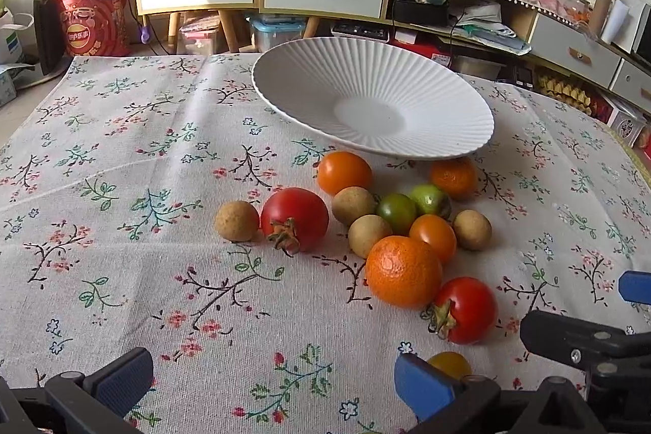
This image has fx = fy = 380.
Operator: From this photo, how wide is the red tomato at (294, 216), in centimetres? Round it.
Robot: around 4 centimetres
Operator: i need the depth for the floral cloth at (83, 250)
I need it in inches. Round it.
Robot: around 9 inches
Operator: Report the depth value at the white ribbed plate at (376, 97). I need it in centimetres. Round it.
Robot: around 33 centimetres
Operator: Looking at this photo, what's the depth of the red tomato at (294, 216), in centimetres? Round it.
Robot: around 20 centimetres
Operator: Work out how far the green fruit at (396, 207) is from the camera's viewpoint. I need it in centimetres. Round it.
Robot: around 22 centimetres
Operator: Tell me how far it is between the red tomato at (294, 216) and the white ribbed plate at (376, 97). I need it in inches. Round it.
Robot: around 8 inches
